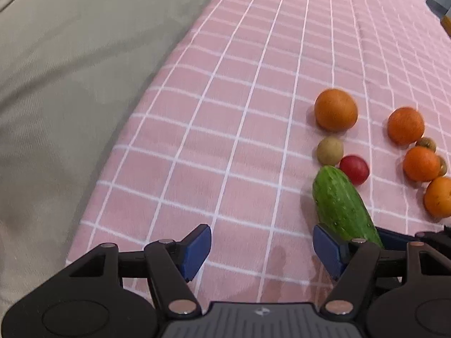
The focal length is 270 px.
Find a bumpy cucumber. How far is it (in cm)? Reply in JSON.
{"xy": [341, 208], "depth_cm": 19.5}
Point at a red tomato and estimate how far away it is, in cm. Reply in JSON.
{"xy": [354, 166], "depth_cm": 23.9}
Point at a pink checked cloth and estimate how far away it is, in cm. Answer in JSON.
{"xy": [217, 144], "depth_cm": 24.4}
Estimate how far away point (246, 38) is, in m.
0.33
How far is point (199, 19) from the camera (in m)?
0.34
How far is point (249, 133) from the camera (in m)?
0.26
